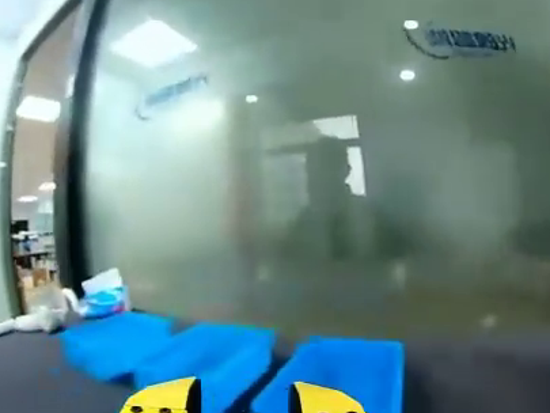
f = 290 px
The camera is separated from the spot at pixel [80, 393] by 24.3 centimetres.
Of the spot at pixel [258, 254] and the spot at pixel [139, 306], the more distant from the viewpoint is the spot at pixel [139, 306].
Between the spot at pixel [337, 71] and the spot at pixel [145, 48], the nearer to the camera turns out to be the spot at pixel [337, 71].
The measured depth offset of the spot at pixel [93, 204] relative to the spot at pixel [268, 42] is 21.3 centimetres.
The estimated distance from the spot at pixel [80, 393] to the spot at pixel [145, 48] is 82.4 centimetres.
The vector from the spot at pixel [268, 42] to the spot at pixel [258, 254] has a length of 43.3 centimetres.
